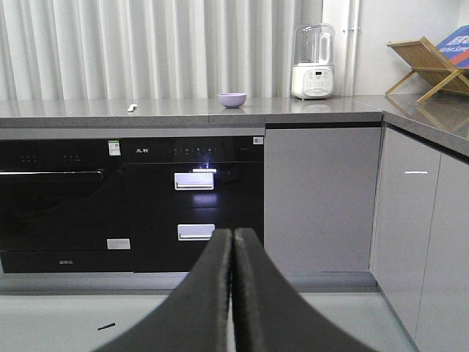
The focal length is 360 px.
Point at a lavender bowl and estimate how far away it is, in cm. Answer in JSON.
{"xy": [232, 100], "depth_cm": 154.2}
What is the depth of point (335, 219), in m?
1.54
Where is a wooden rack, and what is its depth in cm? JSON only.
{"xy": [429, 70], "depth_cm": 168.1}
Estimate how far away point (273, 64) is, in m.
1.97
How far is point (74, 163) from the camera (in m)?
1.49
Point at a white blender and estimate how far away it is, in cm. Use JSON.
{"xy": [314, 61], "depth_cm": 182.6}
